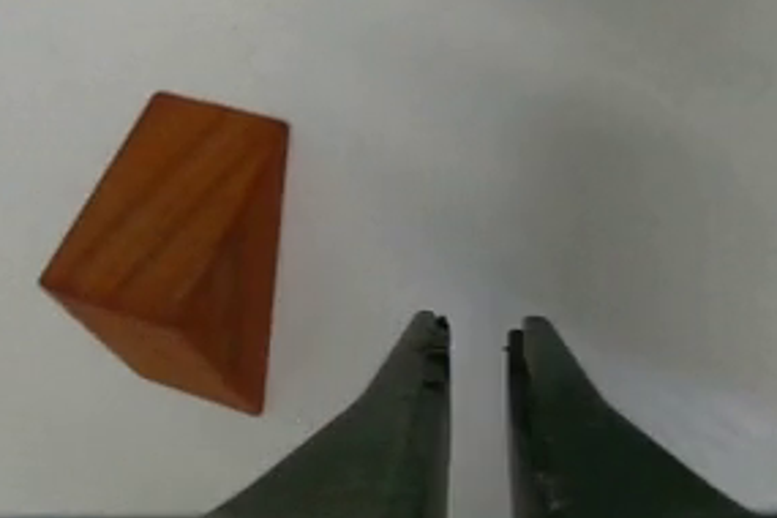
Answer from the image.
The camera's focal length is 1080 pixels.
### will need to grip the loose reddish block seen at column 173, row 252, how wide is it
34 mm.

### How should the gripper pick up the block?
Line the jaws up with two opposite faces of the block and close them gently so it doesn't slip or twist.

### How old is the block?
I can't tell the block's age from a photo.

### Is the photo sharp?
No, it looks somewhat soft and blurry.

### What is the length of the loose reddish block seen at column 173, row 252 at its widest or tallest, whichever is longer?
55 mm.

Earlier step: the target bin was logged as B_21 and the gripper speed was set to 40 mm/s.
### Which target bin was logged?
Bin B_21

